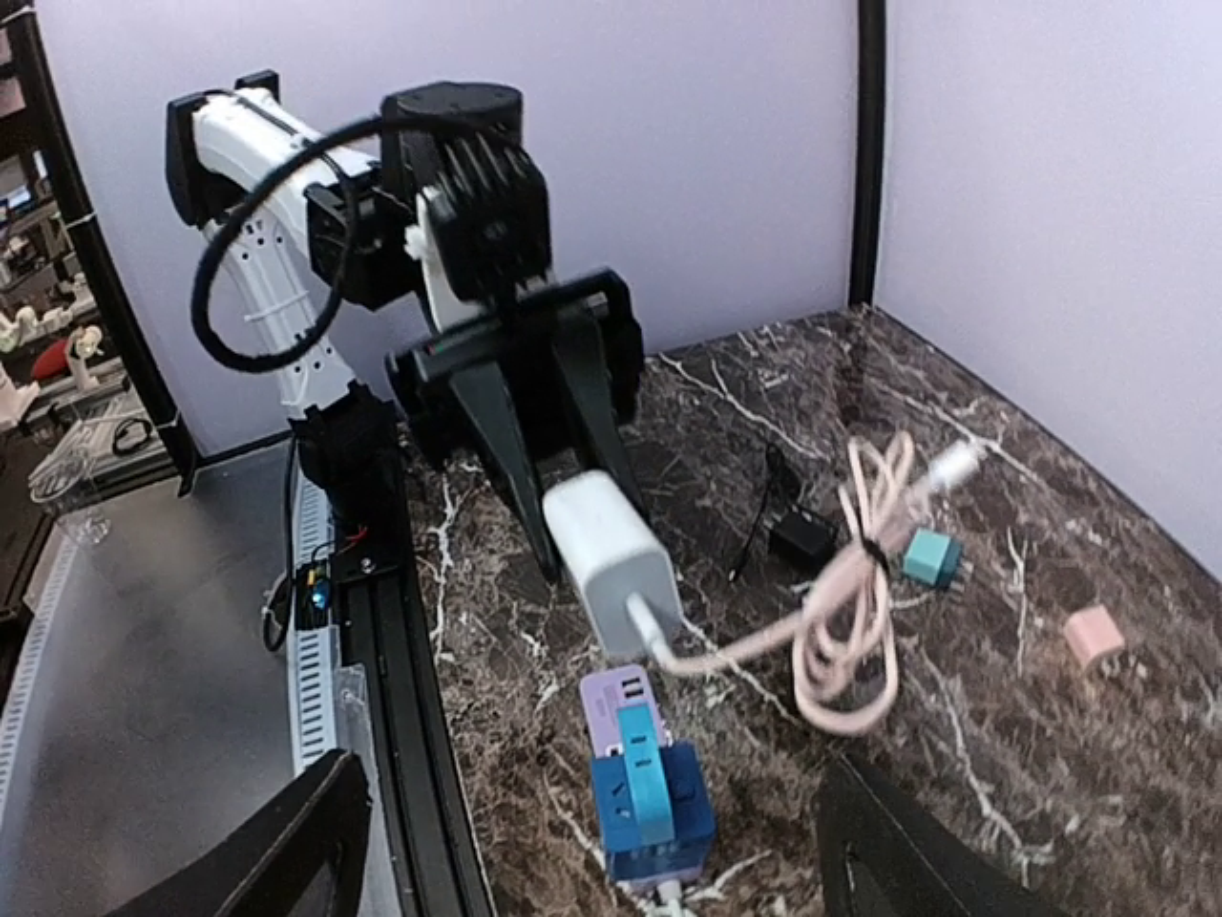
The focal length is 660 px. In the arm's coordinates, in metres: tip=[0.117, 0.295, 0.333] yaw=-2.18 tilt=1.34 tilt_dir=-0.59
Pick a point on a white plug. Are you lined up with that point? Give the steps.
White plug: pixel (613, 554)
Going straight down, the gripper lands: below the image
Offset right in the image ≈ 0.002 m
Offset up in the image ≈ 0.084 m
Image right, in the arm's axes = (cos(yaw), sin(yaw)) = (cos(-2.18), sin(-2.18)) = (-0.572, -0.820)
Image up, in the arm's axes = (-sin(yaw), cos(yaw)) = (0.820, -0.572)
Move = offset right × image right + offset up × image up = 0.002 × (-0.572, -0.820) + 0.084 × (0.820, -0.572) = (0.068, -0.050) m
Goal = tip + move = (0.117, 0.295) + (0.068, -0.050) = (0.185, 0.245) m
Length of the move = √(0.068² + (-0.050)²) = 0.084 m
Lined up (within 0.02 m)? 0.084 ≥ 0.02, so no
